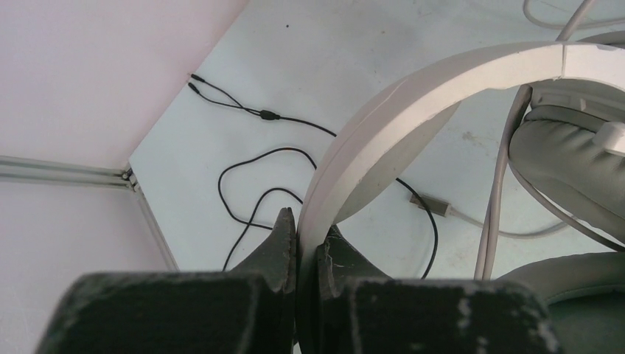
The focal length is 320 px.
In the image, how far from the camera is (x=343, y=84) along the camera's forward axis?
462 mm

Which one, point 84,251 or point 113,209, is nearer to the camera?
point 84,251

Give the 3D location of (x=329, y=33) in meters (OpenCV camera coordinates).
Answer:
(0.022, -0.220, 0.481)

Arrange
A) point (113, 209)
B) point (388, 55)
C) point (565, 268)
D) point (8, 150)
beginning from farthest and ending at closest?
point (113, 209)
point (8, 150)
point (388, 55)
point (565, 268)

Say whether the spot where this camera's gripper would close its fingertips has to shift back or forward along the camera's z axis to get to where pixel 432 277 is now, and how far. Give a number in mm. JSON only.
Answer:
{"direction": "forward", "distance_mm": 231}

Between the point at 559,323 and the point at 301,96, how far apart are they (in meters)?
0.42

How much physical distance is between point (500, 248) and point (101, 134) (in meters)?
0.69

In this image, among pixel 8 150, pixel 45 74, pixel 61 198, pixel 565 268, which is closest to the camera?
pixel 565 268

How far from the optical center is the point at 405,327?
0.102 ft

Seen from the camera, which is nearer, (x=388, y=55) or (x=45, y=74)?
(x=388, y=55)

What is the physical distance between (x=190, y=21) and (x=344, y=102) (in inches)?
12.18

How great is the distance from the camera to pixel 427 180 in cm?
39.5

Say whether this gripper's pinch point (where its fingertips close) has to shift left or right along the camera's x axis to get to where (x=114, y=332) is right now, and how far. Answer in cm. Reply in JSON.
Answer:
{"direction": "left", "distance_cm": 1.7}

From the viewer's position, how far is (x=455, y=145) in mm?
384

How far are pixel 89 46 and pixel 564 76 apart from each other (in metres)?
0.59

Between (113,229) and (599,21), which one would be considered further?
(113,229)

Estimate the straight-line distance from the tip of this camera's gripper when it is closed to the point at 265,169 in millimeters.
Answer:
368

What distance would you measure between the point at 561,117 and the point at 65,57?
0.60 metres

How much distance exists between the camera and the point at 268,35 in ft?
1.76

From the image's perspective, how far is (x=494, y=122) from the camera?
36.7cm

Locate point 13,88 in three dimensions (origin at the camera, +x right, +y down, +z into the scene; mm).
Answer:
(-441, -131, 460)

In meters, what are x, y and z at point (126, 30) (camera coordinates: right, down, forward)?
(-0.293, -0.228, 0.487)

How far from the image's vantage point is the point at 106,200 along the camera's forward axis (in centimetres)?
65.4

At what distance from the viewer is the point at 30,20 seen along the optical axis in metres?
0.41

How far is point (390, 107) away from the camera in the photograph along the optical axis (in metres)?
0.10

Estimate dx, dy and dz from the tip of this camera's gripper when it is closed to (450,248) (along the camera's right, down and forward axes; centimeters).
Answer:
(16.4, 6.7, 22.5)

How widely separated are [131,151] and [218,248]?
32.0 centimetres
